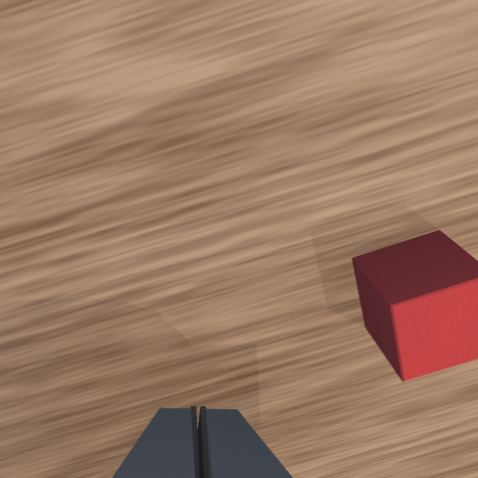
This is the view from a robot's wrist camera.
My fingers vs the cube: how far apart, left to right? 4.3 cm right
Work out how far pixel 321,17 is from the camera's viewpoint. 9.9 cm
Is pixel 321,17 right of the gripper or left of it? Right
